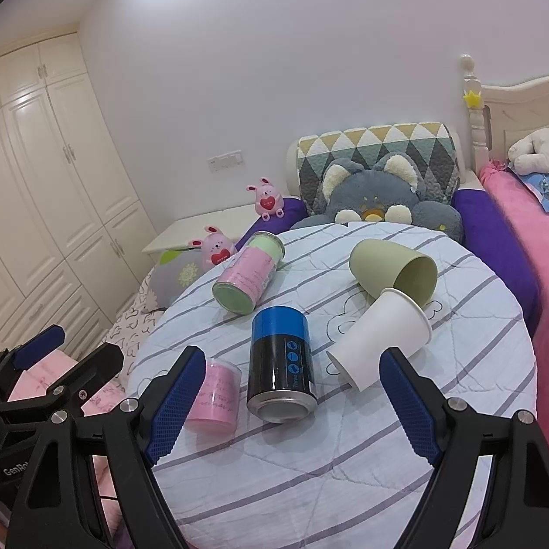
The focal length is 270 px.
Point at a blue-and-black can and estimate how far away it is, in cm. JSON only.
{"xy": [281, 366], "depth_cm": 23.5}
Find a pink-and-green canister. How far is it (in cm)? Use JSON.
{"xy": [249, 279], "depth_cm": 38.2}
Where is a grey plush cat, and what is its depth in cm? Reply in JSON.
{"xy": [379, 196], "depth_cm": 87.9}
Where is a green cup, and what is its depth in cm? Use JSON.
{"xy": [392, 268], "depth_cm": 28.0}
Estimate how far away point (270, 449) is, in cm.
22.5
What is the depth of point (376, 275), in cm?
30.5
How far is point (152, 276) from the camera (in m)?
1.355
